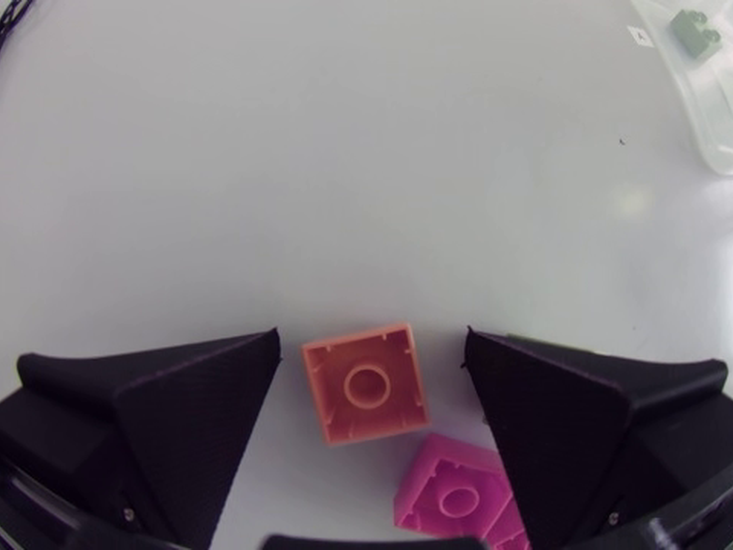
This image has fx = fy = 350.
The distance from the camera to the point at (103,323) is 124 millimeters.
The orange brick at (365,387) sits 99 millimeters from the camera.
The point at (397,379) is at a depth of 98 millimeters.
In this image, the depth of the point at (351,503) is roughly 113 millimeters.
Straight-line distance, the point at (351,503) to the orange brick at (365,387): 57 millimeters.
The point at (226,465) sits 73 millimeters from the camera.
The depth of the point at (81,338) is 124 millimeters.
